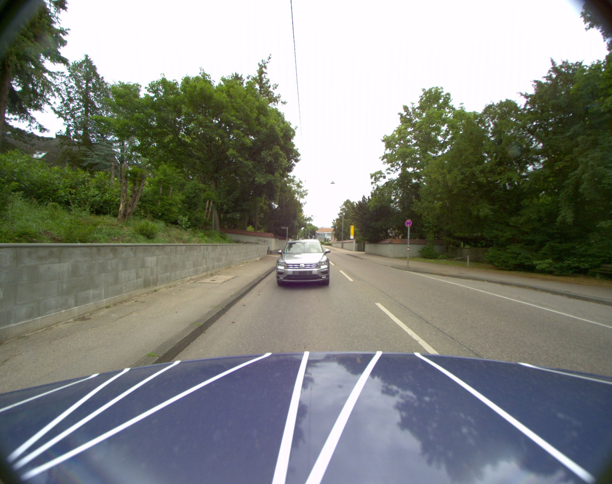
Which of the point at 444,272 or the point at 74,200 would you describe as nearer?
the point at 74,200

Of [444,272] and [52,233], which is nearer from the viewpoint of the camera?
[52,233]

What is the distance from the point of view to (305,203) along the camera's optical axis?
1489 inches

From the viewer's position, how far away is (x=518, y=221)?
1146 centimetres

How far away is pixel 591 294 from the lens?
24.0 feet

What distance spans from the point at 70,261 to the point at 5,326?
1077 mm

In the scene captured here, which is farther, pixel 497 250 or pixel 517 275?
pixel 497 250

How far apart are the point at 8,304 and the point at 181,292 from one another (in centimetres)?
337

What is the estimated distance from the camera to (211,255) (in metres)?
8.75

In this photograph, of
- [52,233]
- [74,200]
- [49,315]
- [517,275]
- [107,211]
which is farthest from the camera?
[517,275]

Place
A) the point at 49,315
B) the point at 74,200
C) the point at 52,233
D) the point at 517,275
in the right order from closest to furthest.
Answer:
the point at 49,315 → the point at 52,233 → the point at 74,200 → the point at 517,275

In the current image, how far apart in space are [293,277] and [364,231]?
23.3 meters

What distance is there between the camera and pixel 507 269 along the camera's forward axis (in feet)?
40.3

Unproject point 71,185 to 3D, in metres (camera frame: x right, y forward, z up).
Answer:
(-7.65, 6.97, 1.89)

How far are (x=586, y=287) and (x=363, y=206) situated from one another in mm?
19682

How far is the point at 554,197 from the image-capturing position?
1108 centimetres

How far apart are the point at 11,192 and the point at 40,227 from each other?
3.14 feet

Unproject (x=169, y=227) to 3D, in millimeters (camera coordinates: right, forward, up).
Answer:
(-6876, 10712, 828)

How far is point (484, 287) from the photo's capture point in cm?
847

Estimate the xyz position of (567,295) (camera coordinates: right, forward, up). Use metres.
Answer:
(8.50, 7.03, -1.68)

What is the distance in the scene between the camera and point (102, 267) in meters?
4.09

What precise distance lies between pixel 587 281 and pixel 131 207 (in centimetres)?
1913

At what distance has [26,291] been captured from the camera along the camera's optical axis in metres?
2.99
